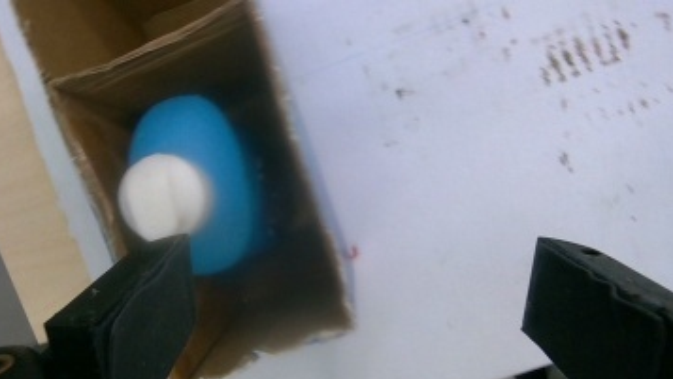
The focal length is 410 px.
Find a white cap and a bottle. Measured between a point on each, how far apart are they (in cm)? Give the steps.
White cap: pixel (164, 187), depth ≈ 14.4 cm
Bottle: pixel (189, 187), depth ≈ 14.8 cm
Offset across the image ≈ 0.7 cm
Depth offset = 14.8 - 14.4 = 0.4 cm
Distance = √(offset across the image² + depth offset²) = √(0.7² + 0.4²) = 0.8 cm
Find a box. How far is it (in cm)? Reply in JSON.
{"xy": [102, 83], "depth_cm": 19.2}
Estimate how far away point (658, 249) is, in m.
0.334
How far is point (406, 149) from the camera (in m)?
0.335
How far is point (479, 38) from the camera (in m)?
0.325
